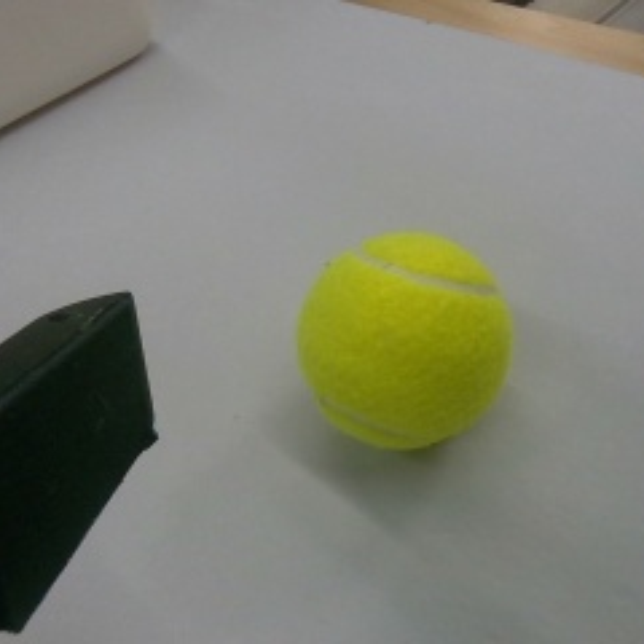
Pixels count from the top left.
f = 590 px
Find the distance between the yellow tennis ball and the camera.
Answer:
Approx. 155 millimeters
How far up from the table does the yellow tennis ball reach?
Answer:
Approx. 65 millimeters
